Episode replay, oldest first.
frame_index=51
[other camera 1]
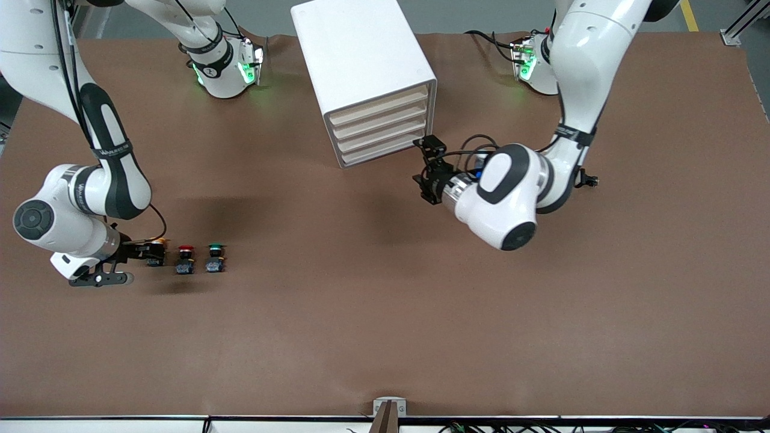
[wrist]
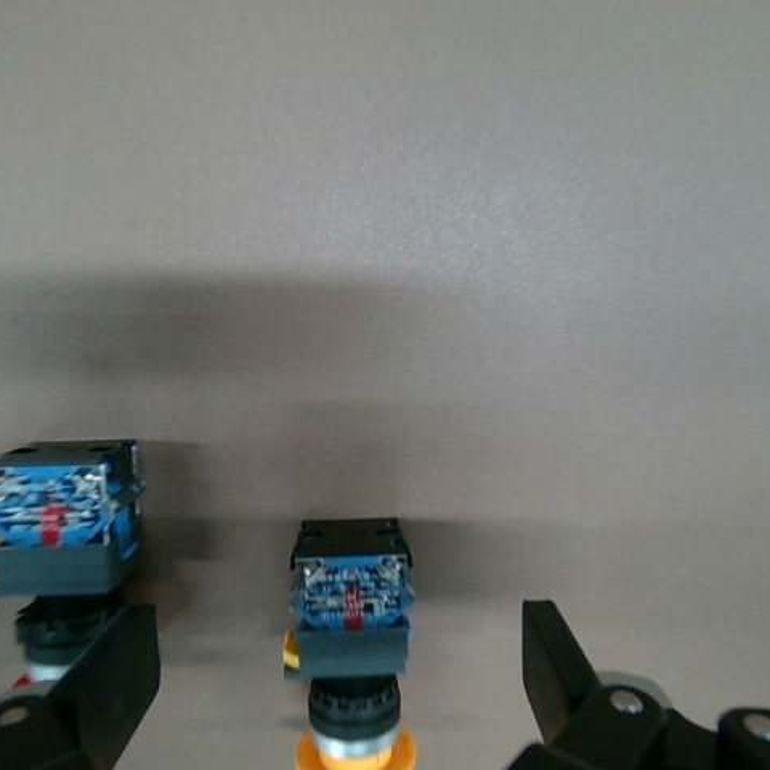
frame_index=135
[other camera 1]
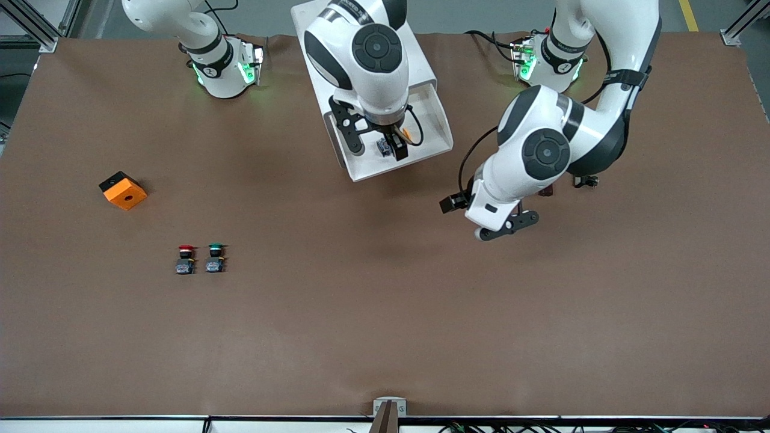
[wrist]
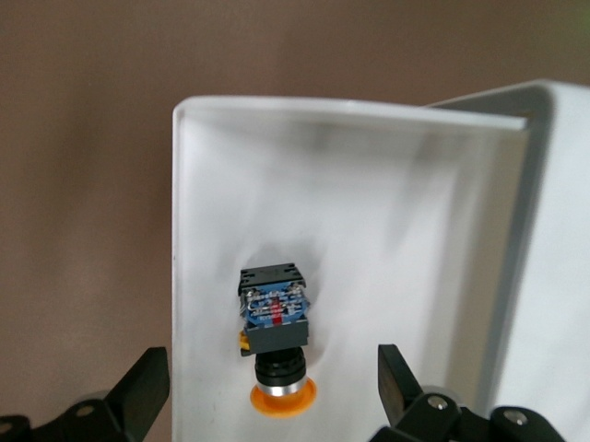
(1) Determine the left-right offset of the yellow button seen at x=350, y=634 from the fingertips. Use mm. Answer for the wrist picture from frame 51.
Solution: right by 2
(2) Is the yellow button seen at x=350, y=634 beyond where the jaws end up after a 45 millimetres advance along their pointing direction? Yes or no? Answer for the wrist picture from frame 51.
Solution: no
